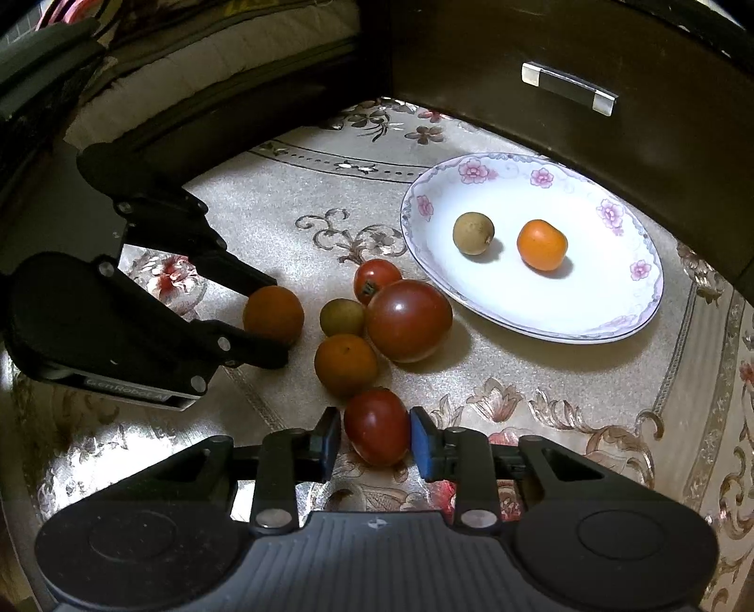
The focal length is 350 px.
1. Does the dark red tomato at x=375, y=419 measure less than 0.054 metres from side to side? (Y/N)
Y
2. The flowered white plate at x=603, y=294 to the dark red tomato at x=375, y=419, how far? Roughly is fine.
~0.17 metres
